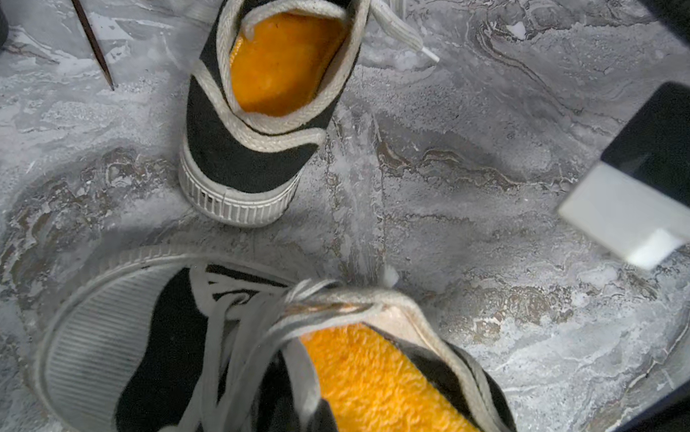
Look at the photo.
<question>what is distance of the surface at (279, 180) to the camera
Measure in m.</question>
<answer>It's roughly 0.181m from the lens.</answer>
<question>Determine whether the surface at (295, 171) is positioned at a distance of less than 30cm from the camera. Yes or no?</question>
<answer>yes</answer>
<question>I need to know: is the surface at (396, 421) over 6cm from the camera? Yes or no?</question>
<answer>yes</answer>
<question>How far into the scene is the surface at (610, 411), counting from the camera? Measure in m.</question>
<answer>0.269m from the camera.</answer>
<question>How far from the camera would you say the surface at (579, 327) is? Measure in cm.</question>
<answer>Close to 27.9cm.</answer>
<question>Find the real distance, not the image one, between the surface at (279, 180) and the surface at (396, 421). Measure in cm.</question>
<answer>It's about 11.9cm.</answer>
